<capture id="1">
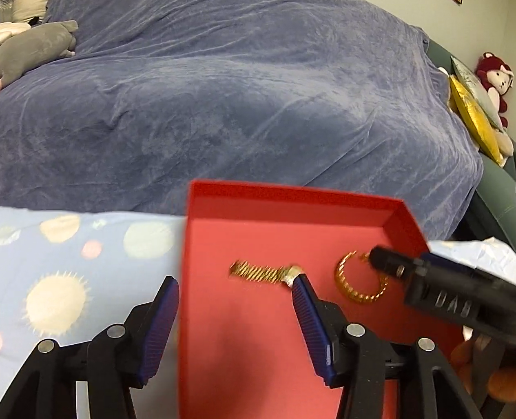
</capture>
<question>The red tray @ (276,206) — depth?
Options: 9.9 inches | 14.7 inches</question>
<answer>9.9 inches</answer>
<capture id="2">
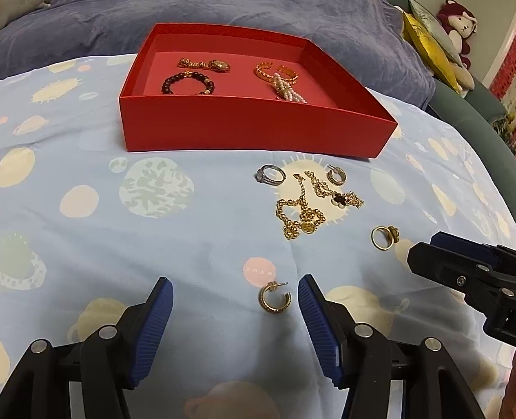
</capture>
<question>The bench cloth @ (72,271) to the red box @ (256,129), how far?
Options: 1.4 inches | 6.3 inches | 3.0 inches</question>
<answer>6.3 inches</answer>
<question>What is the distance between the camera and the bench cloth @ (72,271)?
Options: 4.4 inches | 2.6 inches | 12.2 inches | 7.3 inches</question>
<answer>4.4 inches</answer>
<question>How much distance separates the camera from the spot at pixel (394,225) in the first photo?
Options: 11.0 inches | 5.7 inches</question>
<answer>11.0 inches</answer>
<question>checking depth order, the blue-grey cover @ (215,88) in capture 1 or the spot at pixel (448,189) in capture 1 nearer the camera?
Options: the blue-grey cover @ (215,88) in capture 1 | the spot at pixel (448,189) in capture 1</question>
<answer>the blue-grey cover @ (215,88) in capture 1</answer>
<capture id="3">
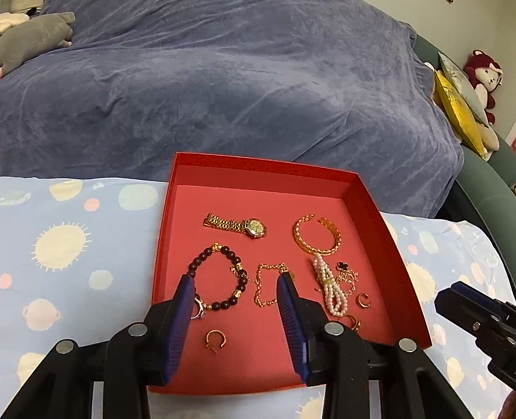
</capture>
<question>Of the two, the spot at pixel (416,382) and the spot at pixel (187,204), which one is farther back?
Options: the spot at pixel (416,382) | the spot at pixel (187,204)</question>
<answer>the spot at pixel (187,204)</answer>
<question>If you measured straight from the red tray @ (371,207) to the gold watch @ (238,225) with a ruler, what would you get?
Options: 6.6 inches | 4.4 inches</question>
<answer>6.6 inches</answer>
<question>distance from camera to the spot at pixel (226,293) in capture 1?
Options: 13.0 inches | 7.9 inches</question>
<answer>7.9 inches</answer>
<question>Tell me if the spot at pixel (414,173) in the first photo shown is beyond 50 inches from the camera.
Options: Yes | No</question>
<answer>No</answer>
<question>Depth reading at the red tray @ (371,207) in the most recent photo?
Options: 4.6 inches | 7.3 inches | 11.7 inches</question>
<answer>11.7 inches</answer>
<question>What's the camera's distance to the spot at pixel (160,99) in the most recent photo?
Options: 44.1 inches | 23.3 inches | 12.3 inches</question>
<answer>23.3 inches</answer>
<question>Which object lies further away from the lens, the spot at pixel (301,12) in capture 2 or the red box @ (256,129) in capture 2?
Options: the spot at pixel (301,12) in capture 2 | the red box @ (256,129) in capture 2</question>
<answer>the spot at pixel (301,12) in capture 2</answer>
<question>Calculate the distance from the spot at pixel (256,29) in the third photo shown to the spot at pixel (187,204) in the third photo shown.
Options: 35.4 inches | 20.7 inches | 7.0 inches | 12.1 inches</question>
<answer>35.4 inches</answer>
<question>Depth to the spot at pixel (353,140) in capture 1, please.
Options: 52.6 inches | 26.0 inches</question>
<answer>26.0 inches</answer>
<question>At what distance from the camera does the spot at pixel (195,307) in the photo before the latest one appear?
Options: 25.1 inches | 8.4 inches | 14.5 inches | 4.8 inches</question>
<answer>4.8 inches</answer>
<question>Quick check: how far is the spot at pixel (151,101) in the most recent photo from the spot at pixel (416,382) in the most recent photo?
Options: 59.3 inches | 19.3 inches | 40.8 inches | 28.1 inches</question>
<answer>28.1 inches</answer>
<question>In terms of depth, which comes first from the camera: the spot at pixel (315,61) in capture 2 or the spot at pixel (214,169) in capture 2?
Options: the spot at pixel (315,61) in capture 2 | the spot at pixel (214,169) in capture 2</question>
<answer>the spot at pixel (214,169) in capture 2</answer>
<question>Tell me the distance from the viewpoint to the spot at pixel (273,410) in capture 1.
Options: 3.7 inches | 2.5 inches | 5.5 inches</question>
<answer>5.5 inches</answer>
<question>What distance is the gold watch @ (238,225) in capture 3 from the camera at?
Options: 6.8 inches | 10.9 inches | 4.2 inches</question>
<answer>10.9 inches</answer>
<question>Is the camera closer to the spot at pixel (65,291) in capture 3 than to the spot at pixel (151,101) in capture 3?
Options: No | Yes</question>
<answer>Yes</answer>
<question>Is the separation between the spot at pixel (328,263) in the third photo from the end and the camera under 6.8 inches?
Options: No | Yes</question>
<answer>No</answer>
